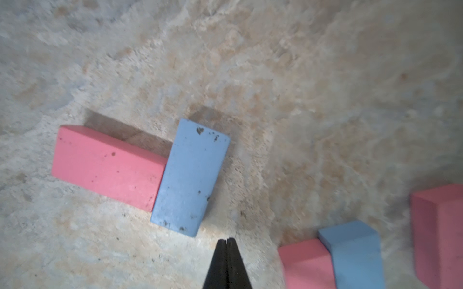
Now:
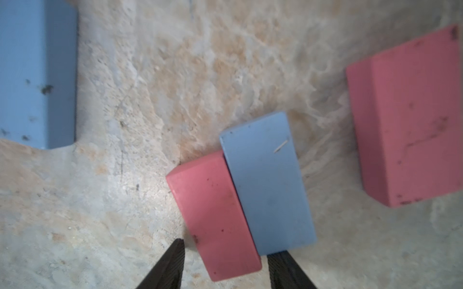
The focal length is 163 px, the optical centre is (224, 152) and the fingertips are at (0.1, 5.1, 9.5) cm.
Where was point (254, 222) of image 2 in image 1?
out of view
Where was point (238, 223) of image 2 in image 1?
out of view
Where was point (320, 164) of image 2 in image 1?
[385, 255]
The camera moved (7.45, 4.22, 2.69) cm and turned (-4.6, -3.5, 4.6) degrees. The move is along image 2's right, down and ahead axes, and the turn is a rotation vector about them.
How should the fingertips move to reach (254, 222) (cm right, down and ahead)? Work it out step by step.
Match in image 1: out of view, so can't triangulate
Estimated depth: about 7.8 cm
Right of the camera: about 1.4 cm
Down from the camera: about 3.1 cm
Offset = (right, down, depth) - fingertips = (1.4, 3.1, 7.8) - (0.1, 5.1, 9.5) = (1.3, -2.0, -1.7) cm
Would closing now pinch that exact spot? no
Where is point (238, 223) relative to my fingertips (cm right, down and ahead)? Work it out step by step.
Match in image 1: out of view, so can't triangulate
Estimated depth: about 7.9 cm
Right of the camera: about 0.7 cm
Down from the camera: about 3.2 cm
Offset = (right, down, depth) - fingertips = (0.7, 3.2, 7.9) - (0.1, 5.1, 9.5) = (0.6, -1.9, -1.6) cm
Would closing now pinch that exact spot? no
